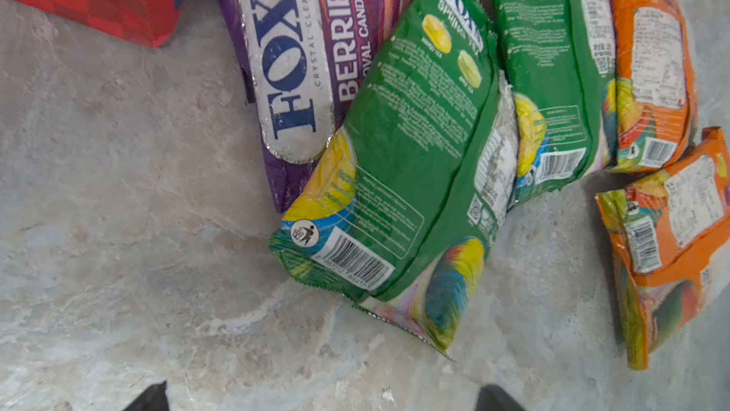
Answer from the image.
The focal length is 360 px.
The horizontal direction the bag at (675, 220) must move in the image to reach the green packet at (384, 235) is left.
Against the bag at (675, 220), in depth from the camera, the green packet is closer.
